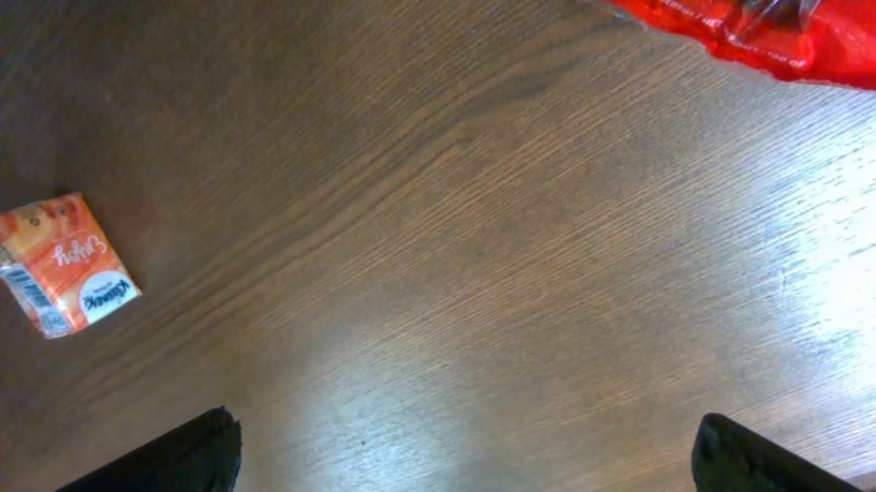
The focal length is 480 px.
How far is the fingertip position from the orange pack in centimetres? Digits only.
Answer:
29.8
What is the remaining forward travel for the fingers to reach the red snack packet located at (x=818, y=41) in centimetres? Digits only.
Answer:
8.2
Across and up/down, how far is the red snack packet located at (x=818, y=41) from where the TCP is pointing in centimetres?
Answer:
right by 10.4 / up by 7.3
